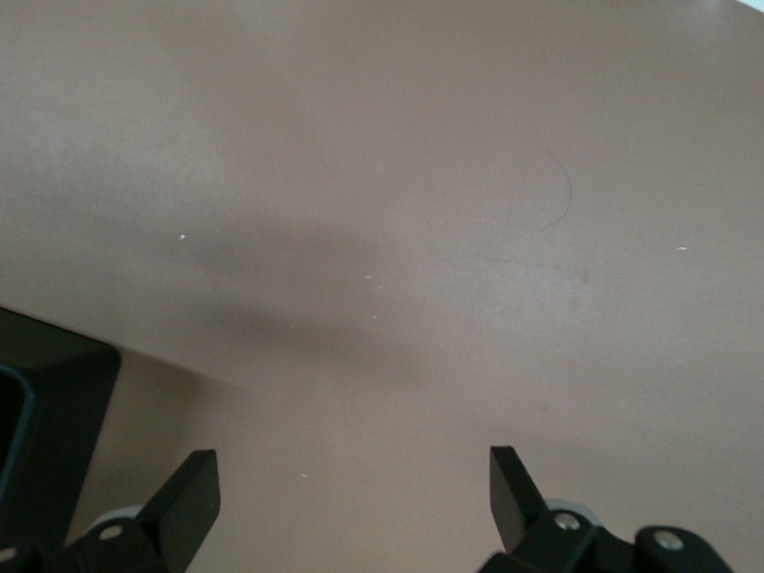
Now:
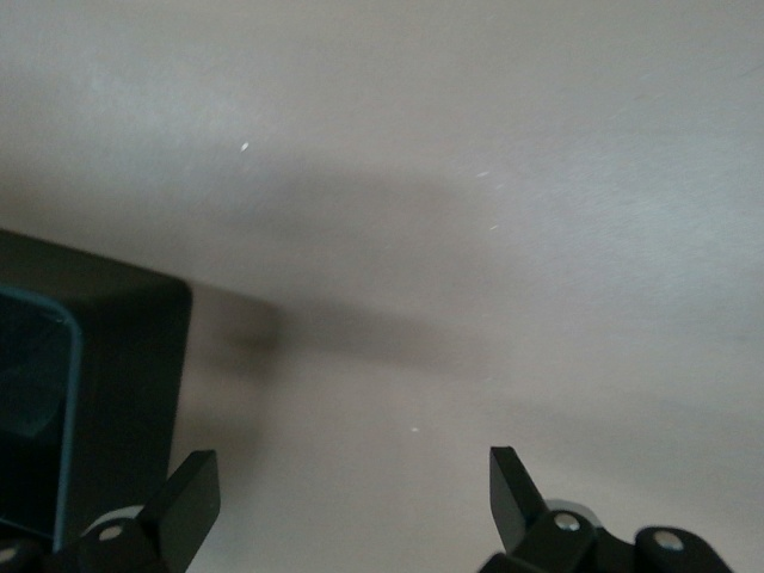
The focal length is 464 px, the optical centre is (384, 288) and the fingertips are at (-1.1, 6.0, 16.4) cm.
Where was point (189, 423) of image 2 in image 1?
[100, 475]
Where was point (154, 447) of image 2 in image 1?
[65, 496]
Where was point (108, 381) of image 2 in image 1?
[43, 434]
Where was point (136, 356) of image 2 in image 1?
[68, 413]
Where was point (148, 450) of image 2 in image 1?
[60, 499]
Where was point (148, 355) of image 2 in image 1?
[77, 412]
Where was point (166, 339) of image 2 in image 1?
[94, 398]
